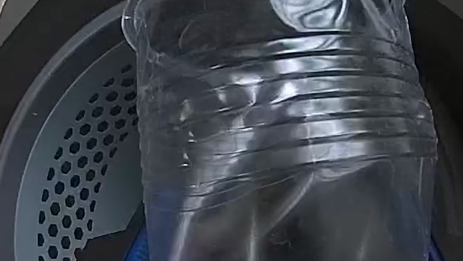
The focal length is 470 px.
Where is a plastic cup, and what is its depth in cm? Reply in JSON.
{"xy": [281, 179], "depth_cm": 8.2}
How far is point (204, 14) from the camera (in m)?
0.090
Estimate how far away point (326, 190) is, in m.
0.081
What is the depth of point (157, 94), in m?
0.093
